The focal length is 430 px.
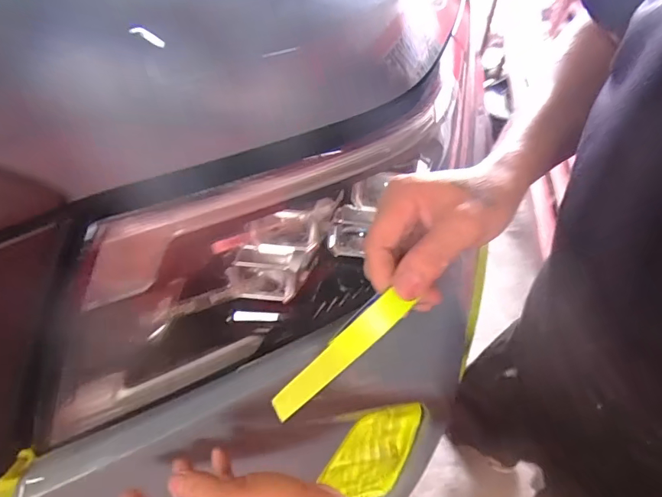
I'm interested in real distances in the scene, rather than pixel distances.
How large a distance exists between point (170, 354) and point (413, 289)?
26.2 centimetres

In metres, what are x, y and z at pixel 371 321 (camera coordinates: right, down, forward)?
(0.026, 0.047, 0.278)

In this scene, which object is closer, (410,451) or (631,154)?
(631,154)

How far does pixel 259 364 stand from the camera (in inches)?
16.12

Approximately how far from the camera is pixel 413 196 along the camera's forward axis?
0.29m

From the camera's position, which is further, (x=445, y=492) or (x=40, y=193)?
(x=445, y=492)

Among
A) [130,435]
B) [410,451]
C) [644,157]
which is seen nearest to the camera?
[644,157]

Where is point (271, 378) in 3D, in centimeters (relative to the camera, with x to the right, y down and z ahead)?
(-5.7, 12.5, 41.8)

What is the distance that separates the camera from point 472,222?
0.909ft

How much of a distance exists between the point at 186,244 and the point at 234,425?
194 millimetres

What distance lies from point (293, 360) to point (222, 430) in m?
0.09

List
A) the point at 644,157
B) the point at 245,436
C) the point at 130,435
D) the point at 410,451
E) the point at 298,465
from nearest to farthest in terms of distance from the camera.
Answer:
the point at 644,157, the point at 130,435, the point at 245,436, the point at 298,465, the point at 410,451

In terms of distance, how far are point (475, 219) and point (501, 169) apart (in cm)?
5.9

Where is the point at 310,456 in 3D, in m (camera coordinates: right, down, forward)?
(-0.022, 0.225, 0.473)

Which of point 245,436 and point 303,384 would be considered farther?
point 245,436

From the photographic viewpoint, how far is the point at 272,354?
1.344 feet

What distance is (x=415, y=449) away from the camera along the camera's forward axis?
0.53 m

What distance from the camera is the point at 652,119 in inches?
8.81

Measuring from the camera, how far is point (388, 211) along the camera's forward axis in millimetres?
288

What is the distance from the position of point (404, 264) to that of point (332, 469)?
361 millimetres

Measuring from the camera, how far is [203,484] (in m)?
0.29

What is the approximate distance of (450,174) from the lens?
309 mm

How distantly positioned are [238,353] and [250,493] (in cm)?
13.2
